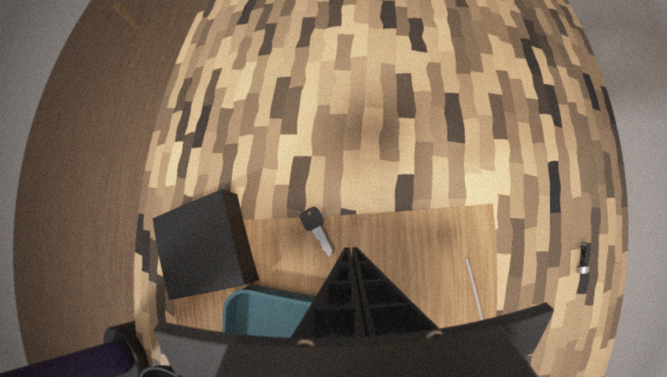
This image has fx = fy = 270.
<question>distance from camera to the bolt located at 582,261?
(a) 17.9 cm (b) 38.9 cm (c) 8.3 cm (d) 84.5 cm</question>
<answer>(a) 17.9 cm</answer>
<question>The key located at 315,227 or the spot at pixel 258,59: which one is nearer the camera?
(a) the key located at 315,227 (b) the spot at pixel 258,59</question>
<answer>(a) the key located at 315,227</answer>
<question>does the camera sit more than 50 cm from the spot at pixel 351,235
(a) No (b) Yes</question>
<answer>(a) No</answer>
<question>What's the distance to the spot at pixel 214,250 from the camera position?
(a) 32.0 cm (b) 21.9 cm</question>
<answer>(b) 21.9 cm</answer>
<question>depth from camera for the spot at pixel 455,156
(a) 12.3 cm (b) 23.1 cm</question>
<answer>(b) 23.1 cm</answer>
